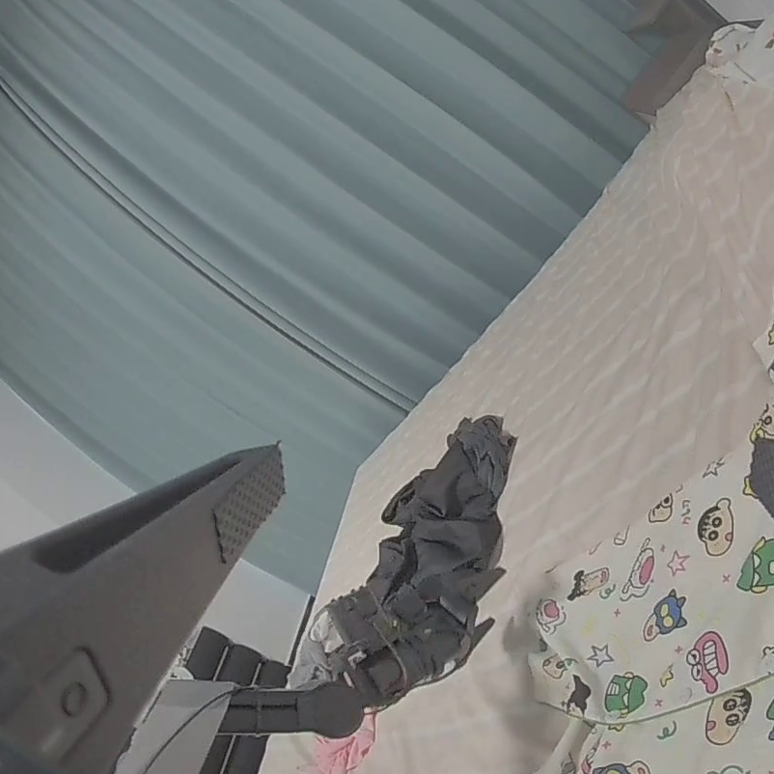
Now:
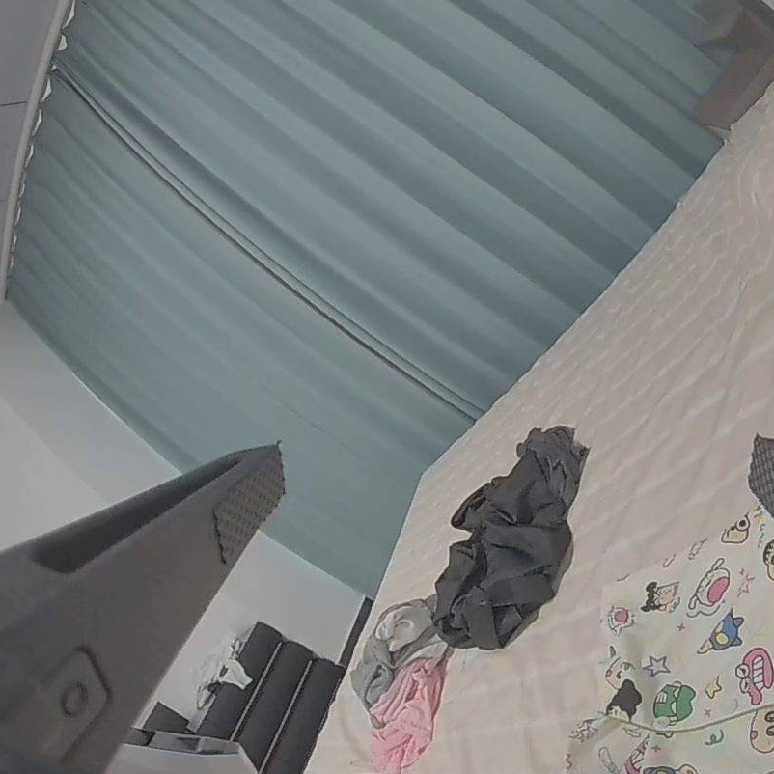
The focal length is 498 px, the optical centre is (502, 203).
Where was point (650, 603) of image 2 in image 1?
[578, 591]
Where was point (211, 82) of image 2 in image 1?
[132, 69]
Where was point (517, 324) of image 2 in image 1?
[448, 311]
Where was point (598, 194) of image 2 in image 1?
[527, 181]
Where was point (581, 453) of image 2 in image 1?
[509, 442]
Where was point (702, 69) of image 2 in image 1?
[630, 56]
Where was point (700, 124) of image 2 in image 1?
[628, 111]
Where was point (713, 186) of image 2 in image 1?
[638, 171]
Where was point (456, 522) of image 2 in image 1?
[387, 517]
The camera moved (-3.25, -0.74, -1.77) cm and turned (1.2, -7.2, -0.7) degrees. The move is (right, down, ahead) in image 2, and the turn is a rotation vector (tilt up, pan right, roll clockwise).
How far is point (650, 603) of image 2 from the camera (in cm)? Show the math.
In image 1: (578, 591)
Lens distortion: too large to triangulate
Estimated depth ≈ 47.2 cm
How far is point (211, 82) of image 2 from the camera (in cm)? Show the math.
In image 1: (132, 69)
Lens distortion: too large to triangulate
Estimated depth ≈ 172.8 cm
